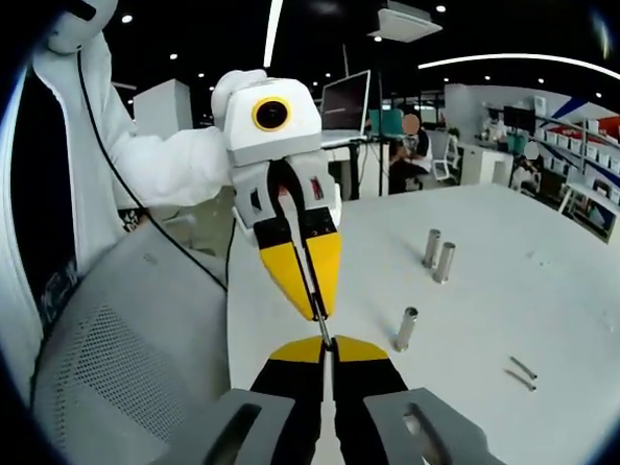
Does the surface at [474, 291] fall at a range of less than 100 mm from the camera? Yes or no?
No

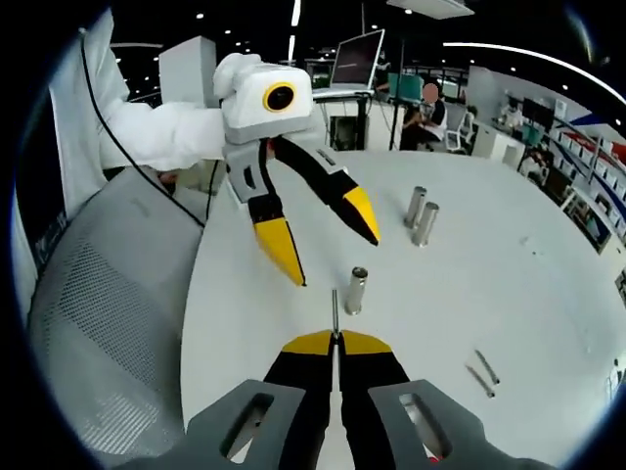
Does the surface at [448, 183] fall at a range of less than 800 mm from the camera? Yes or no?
Yes

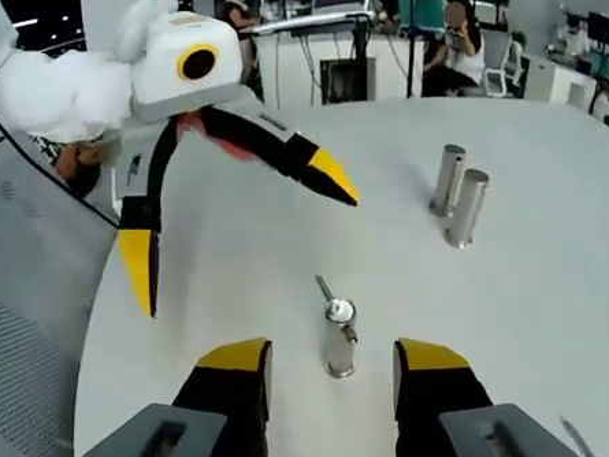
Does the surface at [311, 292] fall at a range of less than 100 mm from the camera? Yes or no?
No

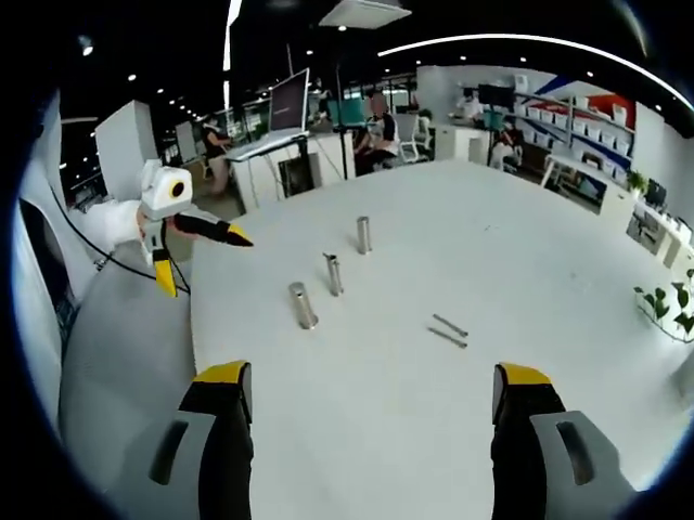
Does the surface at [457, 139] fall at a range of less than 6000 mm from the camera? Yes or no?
Yes

